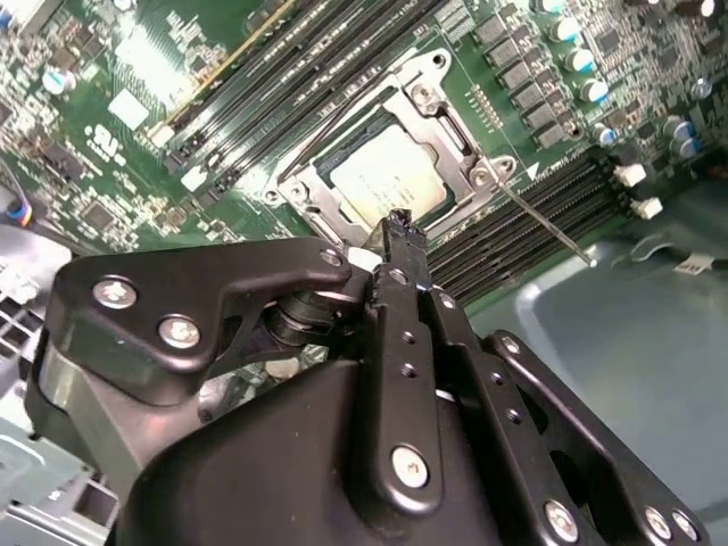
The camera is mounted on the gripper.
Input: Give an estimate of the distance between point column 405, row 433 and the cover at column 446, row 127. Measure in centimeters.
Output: 15.2 cm.
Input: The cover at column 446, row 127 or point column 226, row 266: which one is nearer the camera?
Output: Point column 226, row 266.
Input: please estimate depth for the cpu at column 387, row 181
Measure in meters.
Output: 0.201 m.
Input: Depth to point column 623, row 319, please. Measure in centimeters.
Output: 19.2 cm.
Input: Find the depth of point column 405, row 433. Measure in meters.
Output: 0.068 m.
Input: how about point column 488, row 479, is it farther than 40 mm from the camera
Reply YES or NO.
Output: YES.
